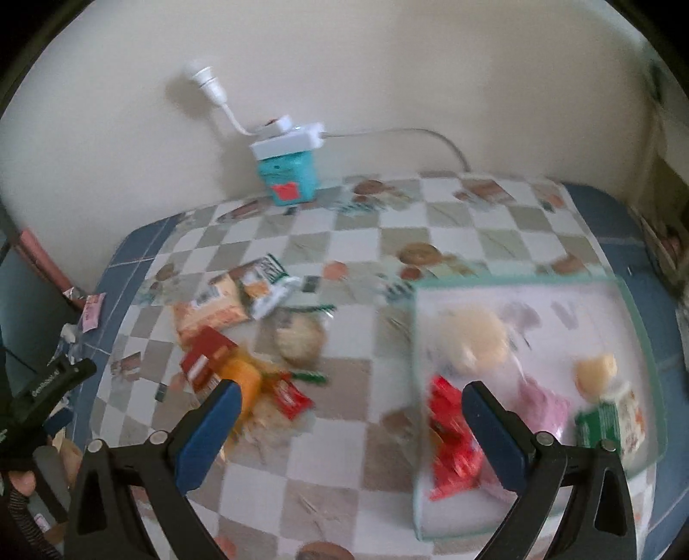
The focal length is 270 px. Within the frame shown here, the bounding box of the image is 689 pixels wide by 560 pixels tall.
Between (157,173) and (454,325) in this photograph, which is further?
(157,173)

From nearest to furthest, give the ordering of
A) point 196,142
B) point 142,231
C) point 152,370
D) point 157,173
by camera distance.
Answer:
point 152,370
point 196,142
point 157,173
point 142,231

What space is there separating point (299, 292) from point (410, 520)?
0.264 m

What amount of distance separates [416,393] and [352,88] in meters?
0.417

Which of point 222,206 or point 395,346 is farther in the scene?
point 222,206

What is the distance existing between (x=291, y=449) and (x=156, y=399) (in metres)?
0.198

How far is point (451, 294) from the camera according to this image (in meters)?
0.252

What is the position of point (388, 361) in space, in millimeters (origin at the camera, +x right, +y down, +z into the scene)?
(36, 54, 242)

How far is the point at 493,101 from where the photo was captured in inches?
11.01

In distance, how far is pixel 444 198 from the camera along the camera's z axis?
0.362m

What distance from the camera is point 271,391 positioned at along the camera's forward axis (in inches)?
9.30

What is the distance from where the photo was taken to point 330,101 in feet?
1.057

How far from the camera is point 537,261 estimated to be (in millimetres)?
268

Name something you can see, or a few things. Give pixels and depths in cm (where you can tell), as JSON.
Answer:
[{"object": "checkered tablecloth", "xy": [344, 430], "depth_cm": 21.2}, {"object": "glass tray", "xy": [641, 344]}]

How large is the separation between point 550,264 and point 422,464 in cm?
27.9

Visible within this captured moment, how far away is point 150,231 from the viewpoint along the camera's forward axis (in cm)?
52.0

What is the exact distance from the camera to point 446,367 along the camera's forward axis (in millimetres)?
222

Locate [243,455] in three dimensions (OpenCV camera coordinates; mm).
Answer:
(-101, 145, 209)
